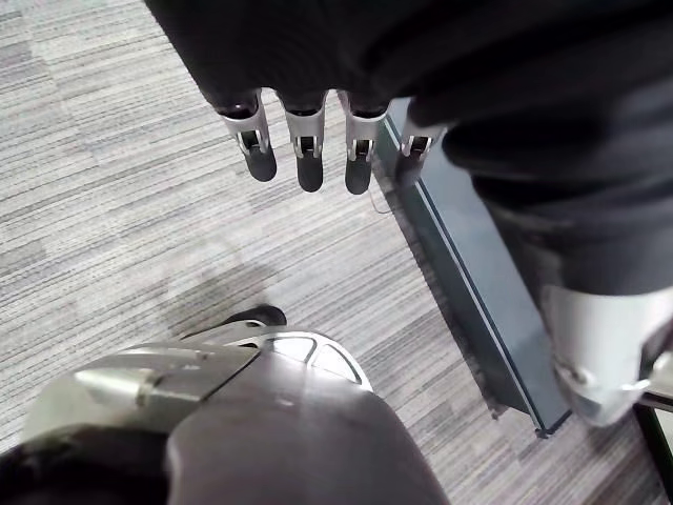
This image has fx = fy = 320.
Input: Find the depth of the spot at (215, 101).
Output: ~9.6 cm
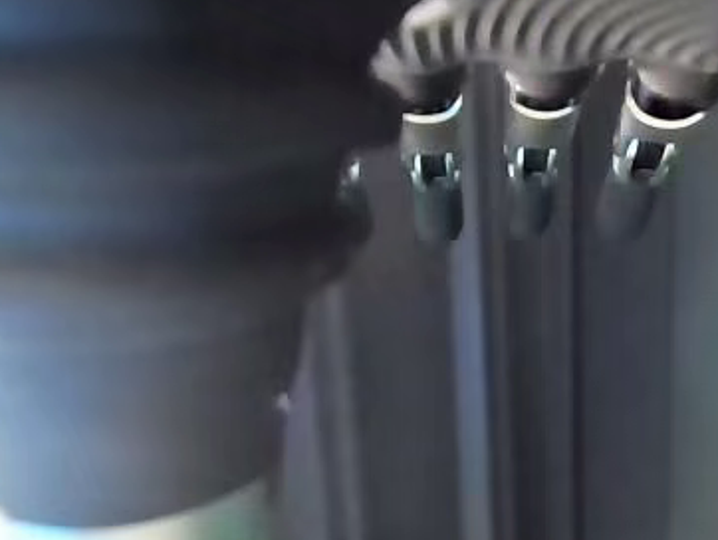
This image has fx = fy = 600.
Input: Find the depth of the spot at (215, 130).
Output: ~5.1 cm
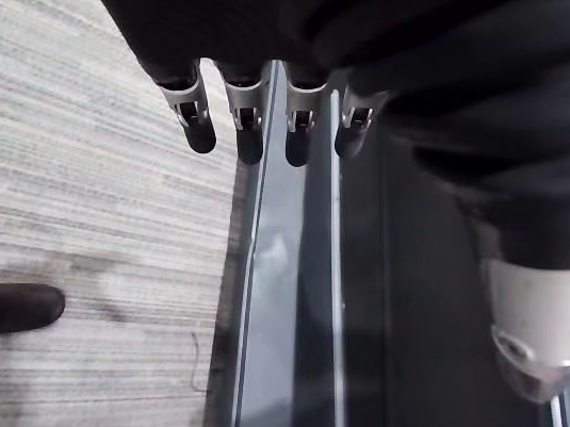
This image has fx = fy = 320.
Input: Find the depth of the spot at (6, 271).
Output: ~47.7 cm
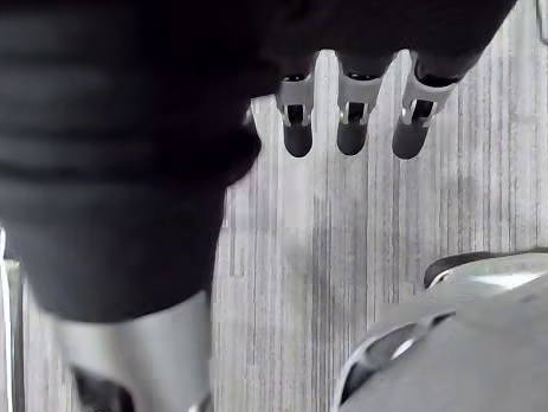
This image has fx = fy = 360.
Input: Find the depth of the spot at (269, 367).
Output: ~65.2 cm
